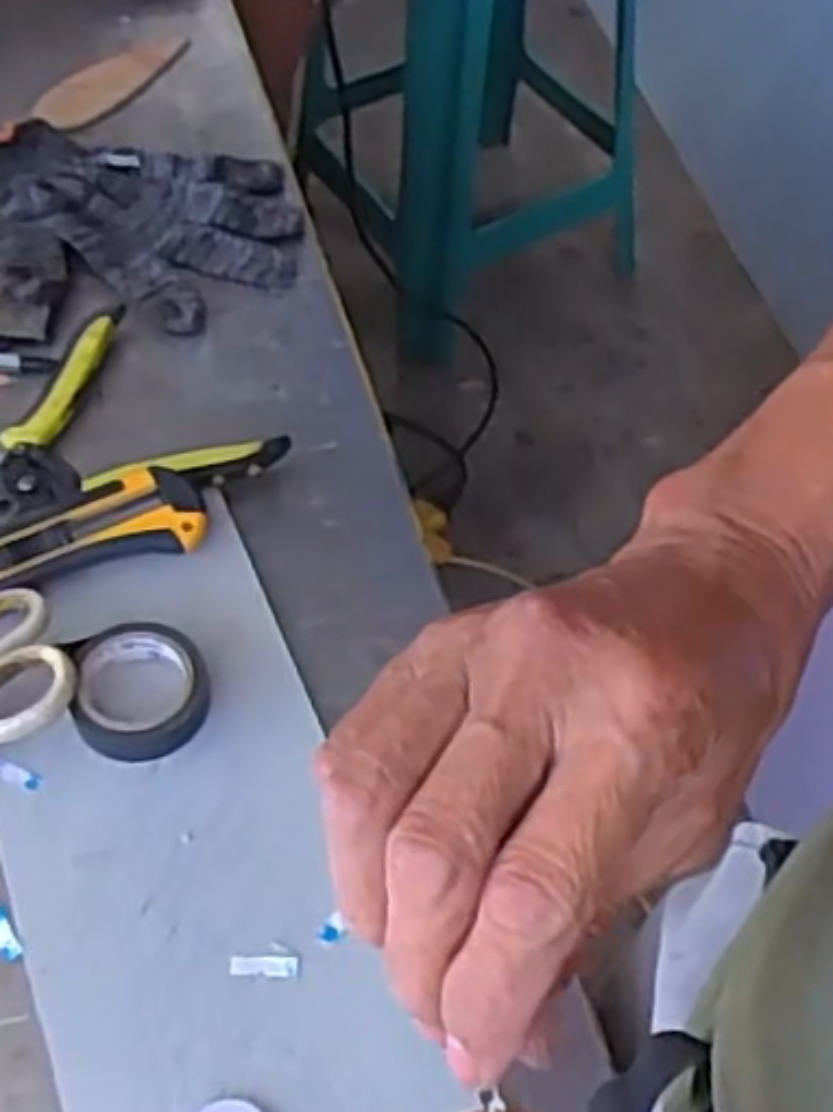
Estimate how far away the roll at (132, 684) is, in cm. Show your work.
Edges: (72, 697), (211, 697)
Actual size ≈ 5.8 cm
Apparent size = 211 − 72 = 139 px
Focal length ≈ 1330 px
Distance = focal length × actual size ÷ apparent size = 1330 × 5.8 ÷ 139 = 55.5 cm
